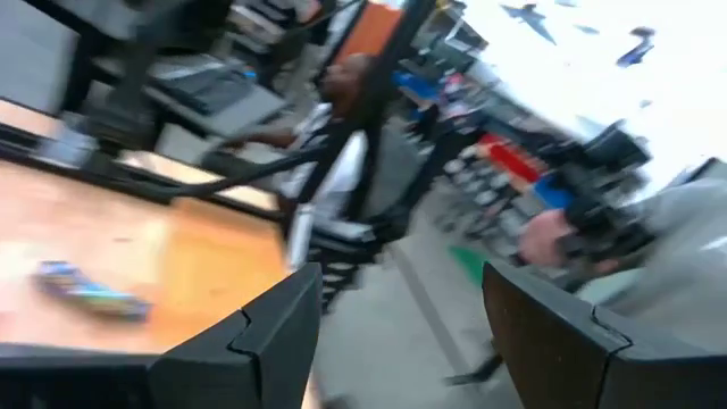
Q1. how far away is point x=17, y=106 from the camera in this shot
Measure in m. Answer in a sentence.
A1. From the viewpoint of this photo, point x=17, y=106 is 0.666 meters away.

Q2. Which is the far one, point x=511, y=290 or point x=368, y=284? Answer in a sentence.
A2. Out of point x=511, y=290 and point x=368, y=284, the one further from the camera is point x=368, y=284.

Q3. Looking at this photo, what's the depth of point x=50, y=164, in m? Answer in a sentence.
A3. The range from the camera to point x=50, y=164 is 0.593 meters.

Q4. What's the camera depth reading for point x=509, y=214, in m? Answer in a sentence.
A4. Measured from the camera, point x=509, y=214 is 4.264 meters away.

